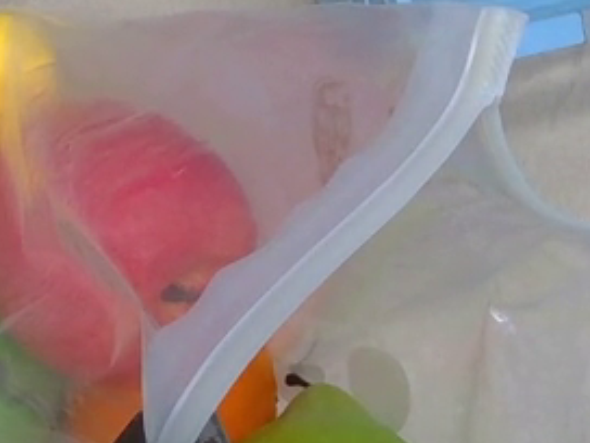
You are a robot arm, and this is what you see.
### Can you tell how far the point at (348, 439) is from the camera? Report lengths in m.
0.251 m

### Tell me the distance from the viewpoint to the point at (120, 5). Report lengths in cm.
34.7 cm

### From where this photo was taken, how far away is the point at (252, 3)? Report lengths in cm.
36.4 cm

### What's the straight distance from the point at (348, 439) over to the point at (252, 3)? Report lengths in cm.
18.5 cm

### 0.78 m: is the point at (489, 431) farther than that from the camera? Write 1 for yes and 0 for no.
0

